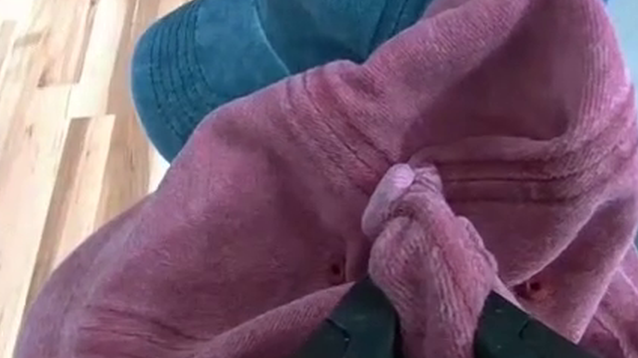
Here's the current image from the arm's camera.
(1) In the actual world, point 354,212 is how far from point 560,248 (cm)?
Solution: ~4.7 centimeters
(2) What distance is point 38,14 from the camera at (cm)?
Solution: ~57.2 centimeters
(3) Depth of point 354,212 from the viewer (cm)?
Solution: ~11.4 centimeters
